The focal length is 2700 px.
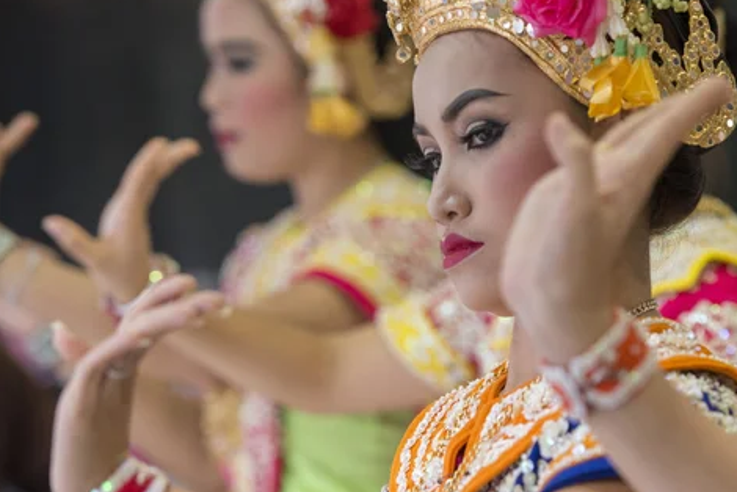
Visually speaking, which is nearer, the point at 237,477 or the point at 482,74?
the point at 482,74

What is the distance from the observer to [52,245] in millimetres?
6953

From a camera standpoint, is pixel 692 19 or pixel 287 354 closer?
pixel 692 19

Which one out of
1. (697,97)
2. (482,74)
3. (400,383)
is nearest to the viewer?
(697,97)

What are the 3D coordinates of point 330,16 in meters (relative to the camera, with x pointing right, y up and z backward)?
(-0.06, 0.36, -4.24)

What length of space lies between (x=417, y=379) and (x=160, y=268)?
353mm

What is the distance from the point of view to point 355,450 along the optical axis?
401 cm

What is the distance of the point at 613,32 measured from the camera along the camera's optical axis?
6.28 feet

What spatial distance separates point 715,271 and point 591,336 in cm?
144

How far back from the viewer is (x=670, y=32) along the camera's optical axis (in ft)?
6.62

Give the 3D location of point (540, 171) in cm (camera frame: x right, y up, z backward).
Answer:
(12, 5, -192)

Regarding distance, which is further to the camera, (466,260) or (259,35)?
(259,35)

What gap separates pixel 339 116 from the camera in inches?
166

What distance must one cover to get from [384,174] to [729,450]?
9.27ft

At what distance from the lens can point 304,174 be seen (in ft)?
14.6

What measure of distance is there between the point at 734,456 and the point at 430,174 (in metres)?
0.91

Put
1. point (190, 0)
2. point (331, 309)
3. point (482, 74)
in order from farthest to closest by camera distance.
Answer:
point (190, 0)
point (331, 309)
point (482, 74)

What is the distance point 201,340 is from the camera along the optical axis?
11.0 feet

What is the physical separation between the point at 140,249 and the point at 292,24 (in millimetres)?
1270

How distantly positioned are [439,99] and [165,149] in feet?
4.14

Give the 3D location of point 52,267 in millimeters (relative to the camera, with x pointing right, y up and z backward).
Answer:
(-434, -29, -3711)

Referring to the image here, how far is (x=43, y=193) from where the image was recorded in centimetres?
700

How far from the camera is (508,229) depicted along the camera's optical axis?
192 centimetres
